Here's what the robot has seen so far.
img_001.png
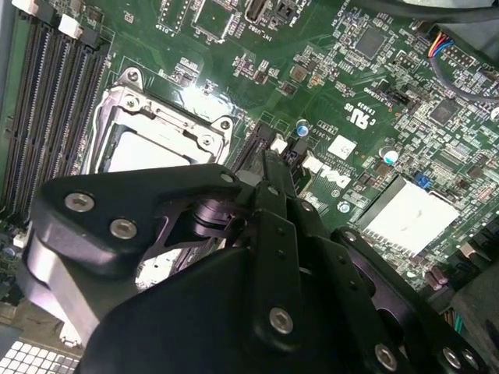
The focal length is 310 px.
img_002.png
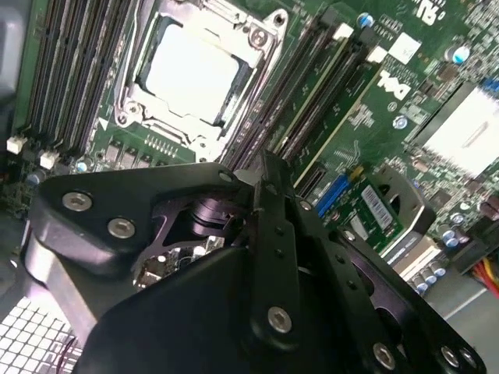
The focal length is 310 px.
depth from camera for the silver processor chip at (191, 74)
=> 6.7 in
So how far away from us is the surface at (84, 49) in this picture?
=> 6.7 in
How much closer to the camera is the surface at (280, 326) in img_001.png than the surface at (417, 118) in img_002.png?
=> 4.8 in
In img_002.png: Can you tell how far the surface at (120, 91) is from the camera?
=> 7.0 in
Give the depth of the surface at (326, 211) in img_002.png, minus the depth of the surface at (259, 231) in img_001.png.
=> 4.5 in
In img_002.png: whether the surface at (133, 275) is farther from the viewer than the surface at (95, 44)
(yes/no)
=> no
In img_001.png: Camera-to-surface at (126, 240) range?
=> 2.8 in
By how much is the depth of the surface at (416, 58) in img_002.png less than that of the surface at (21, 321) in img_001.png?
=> 2.6 in
